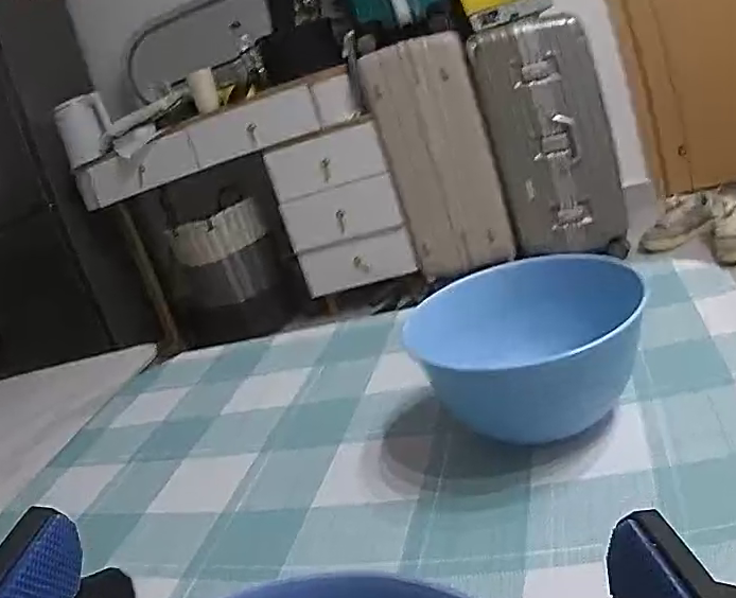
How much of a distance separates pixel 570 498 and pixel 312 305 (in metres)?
1.825

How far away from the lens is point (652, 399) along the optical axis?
1.372 ft

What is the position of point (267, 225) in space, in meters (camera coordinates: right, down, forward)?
(-0.329, -0.244, 2.127)

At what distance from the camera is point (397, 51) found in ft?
5.604

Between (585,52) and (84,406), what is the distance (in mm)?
1494

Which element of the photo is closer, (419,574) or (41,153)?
(419,574)

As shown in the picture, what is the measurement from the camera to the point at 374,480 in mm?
434

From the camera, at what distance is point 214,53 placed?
2.181 metres

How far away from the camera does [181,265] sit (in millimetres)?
2068

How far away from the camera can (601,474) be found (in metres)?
0.365

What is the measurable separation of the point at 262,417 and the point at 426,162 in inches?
53.61

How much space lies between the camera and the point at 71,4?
2.237 m

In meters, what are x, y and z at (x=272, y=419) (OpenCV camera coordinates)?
(-0.084, 0.106, 0.564)

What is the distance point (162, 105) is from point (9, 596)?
201.2cm

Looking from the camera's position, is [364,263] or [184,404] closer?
[184,404]

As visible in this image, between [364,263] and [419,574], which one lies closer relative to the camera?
[419,574]

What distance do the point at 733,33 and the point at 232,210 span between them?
1.866 m

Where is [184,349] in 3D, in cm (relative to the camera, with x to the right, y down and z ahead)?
(-65.3, 17.6, 224.9)

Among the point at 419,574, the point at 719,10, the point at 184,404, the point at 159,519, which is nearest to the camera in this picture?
the point at 419,574

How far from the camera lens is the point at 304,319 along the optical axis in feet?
7.014

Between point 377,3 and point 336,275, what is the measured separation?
0.824m

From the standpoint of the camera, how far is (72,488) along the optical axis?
0.545m

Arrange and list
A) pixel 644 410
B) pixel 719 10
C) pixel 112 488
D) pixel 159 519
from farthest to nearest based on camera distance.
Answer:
1. pixel 719 10
2. pixel 112 488
3. pixel 159 519
4. pixel 644 410
